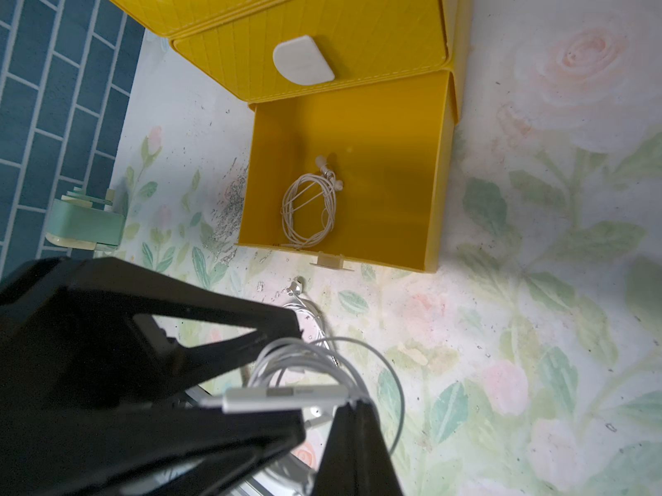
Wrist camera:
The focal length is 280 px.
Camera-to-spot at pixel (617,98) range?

19.8 cm.

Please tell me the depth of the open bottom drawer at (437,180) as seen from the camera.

20.2 cm.

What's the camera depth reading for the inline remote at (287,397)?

8.4 cm.

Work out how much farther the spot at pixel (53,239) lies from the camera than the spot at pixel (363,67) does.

25.3 cm.

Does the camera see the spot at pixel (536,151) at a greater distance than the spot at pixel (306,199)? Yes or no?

No.

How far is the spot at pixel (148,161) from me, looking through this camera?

49.6 cm.

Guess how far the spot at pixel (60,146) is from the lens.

54.3 cm.

